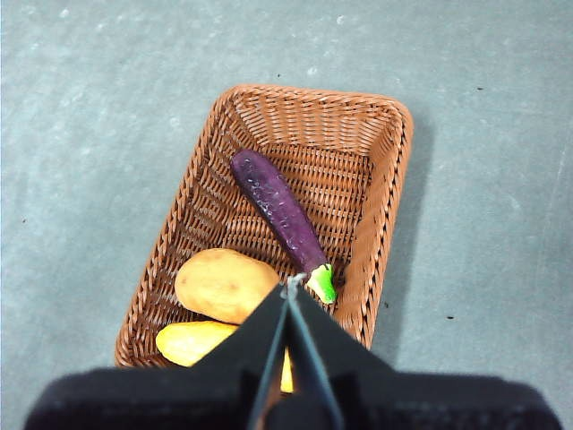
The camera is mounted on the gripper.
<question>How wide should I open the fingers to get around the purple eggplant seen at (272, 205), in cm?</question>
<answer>3.2cm</answer>
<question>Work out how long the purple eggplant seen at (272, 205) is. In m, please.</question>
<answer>0.151m</answer>
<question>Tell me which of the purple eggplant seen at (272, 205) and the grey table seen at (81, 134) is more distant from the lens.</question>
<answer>The grey table</answer>
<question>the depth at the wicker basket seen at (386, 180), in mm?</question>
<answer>337mm</answer>
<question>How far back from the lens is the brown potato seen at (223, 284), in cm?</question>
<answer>31.4cm</answer>
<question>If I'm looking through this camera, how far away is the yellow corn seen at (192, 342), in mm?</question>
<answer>313mm</answer>
